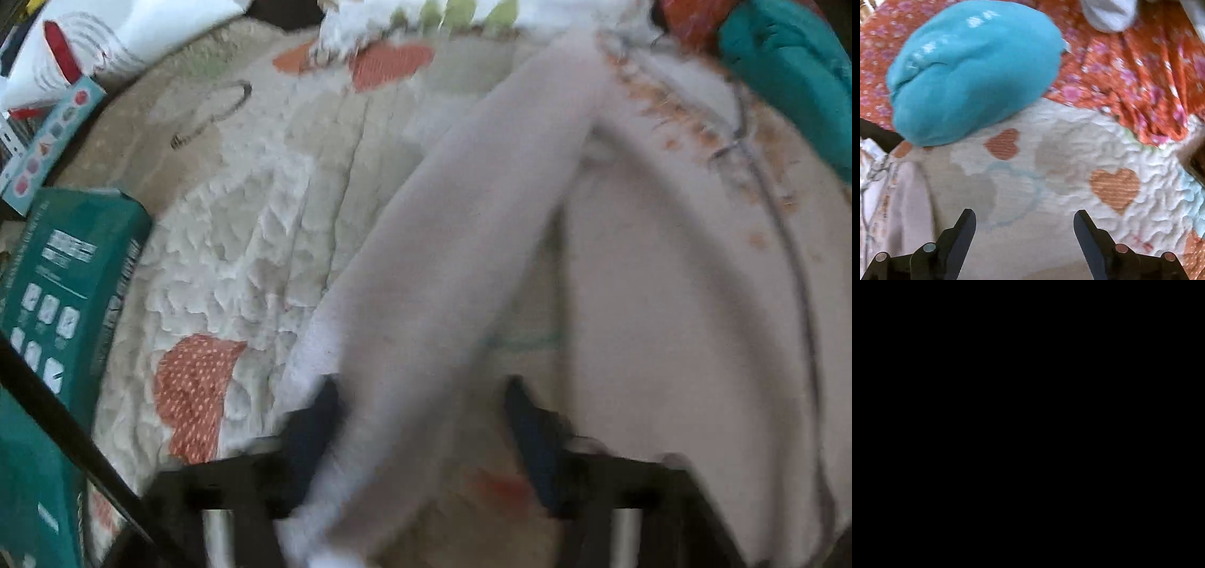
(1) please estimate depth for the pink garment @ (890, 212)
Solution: 23.0 cm
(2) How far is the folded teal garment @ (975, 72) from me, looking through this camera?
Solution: 23.3 cm
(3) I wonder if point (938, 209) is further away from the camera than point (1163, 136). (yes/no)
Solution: yes
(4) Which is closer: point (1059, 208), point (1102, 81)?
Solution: point (1059, 208)
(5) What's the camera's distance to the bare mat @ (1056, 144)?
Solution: 24.1 cm
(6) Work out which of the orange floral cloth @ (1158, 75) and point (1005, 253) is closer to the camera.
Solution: point (1005, 253)
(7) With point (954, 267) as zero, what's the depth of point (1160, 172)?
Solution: 10.5 cm
